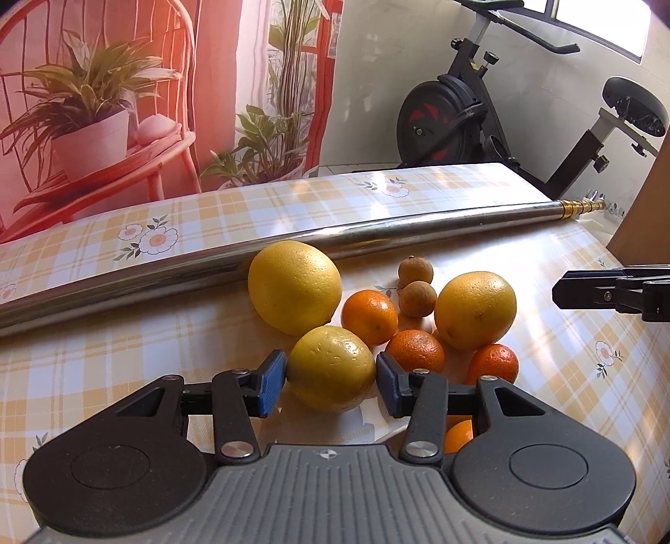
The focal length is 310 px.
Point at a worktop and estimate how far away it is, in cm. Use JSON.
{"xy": [104, 334], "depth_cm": 18.0}
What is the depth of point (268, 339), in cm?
20.0
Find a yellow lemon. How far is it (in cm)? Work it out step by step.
Location: (331, 368)
Edges: (296, 343), (365, 398)
Size in the image = sqrt((365 - 296)**2 + (398 - 343)**2) = 88 px
True size ~ 4.1 cm
Distance = focal length * true size / size in the image = 310 * 4.1 / 88 = 14.4 cm
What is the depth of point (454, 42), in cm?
84.7
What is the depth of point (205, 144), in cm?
58.2
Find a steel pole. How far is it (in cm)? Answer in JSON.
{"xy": [168, 268], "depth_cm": 19.6}
